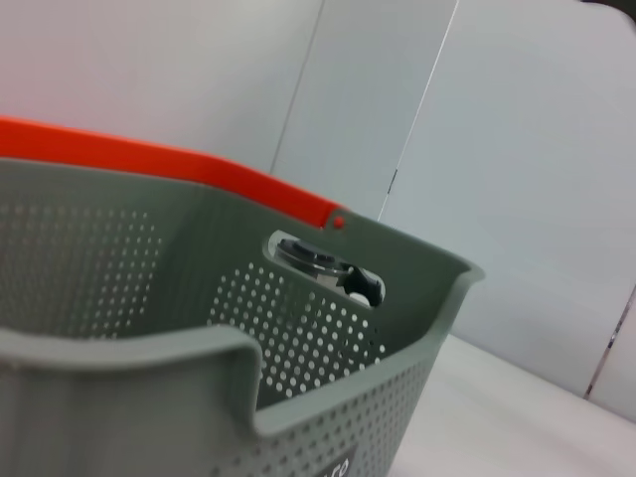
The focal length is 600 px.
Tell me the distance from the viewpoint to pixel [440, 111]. 96.0 cm
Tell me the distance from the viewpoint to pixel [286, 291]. 49.2 cm
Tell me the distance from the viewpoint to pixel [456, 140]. 94.9 cm
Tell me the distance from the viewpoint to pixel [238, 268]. 50.8 cm
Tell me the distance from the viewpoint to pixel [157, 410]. 15.4 cm
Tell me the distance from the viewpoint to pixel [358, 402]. 27.2 cm
